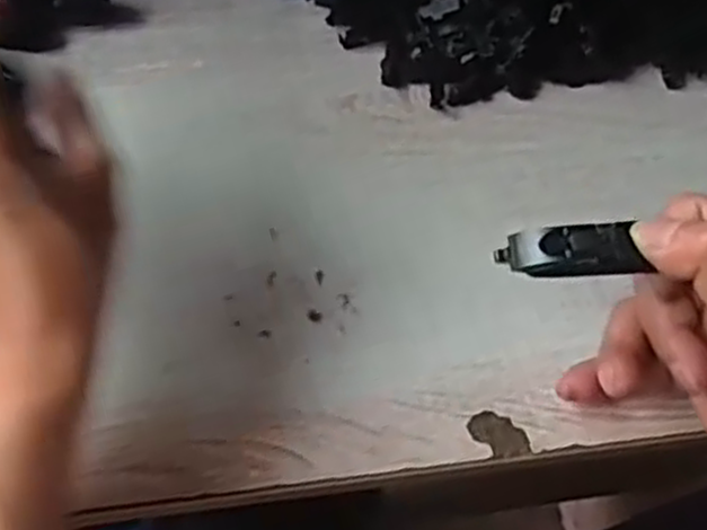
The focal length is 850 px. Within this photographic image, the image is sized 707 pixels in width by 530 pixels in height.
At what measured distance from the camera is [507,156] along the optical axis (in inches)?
18.29

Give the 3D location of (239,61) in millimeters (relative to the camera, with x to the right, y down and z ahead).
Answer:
(-66, -117, 473)

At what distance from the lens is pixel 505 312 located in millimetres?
429

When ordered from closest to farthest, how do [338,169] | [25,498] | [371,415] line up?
1. [25,498]
2. [371,415]
3. [338,169]

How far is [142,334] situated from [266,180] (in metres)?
0.11

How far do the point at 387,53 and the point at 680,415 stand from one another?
235mm

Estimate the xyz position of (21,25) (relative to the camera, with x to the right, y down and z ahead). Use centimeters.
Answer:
(-19.3, -13.9, 46.3)

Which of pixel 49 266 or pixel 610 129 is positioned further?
pixel 610 129

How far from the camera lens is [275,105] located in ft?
1.52

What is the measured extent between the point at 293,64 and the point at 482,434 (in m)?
0.22

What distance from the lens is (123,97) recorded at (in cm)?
44.7

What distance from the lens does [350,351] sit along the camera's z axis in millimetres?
409

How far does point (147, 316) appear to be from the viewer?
0.40 meters

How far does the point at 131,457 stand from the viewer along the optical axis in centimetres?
36.4

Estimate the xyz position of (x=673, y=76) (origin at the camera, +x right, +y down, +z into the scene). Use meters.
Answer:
(0.177, -0.107, 0.492)

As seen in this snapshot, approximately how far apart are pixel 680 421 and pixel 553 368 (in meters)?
0.06

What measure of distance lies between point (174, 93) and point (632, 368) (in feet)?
0.88

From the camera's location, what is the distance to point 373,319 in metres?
0.42

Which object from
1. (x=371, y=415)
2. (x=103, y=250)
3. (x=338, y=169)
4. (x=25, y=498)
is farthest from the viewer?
(x=338, y=169)

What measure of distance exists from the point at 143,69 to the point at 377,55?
13.3cm

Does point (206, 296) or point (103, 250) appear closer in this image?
point (103, 250)

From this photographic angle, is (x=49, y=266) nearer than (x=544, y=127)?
Yes

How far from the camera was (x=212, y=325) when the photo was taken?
40.5 cm
